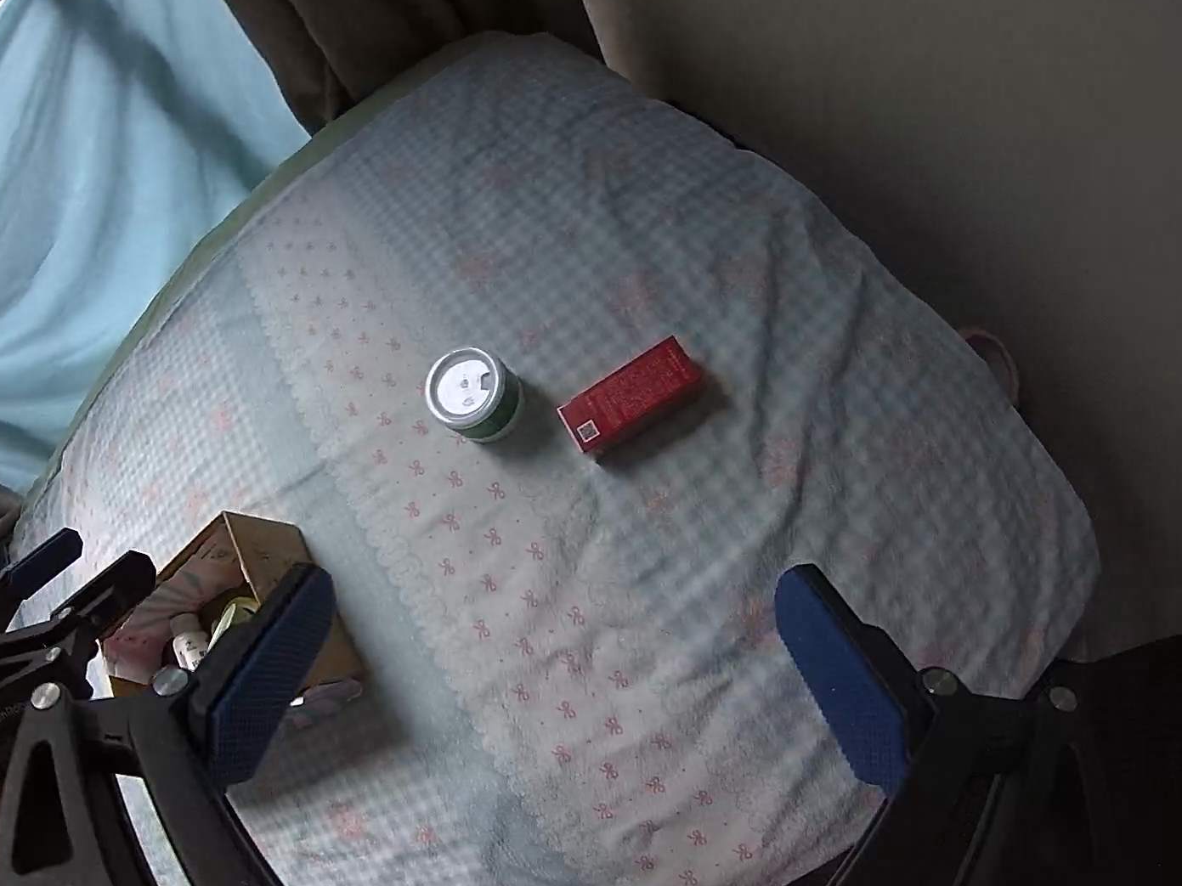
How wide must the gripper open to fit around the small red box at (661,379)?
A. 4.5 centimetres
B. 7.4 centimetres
A.
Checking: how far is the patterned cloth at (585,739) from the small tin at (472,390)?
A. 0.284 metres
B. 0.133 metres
A.
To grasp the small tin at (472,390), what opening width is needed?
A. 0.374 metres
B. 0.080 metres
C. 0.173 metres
B.
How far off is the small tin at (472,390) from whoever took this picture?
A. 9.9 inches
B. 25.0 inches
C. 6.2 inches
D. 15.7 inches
D.
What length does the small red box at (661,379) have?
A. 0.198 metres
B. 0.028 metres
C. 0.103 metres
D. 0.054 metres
C.
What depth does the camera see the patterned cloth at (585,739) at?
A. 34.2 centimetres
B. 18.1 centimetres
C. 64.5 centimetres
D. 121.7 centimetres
A.
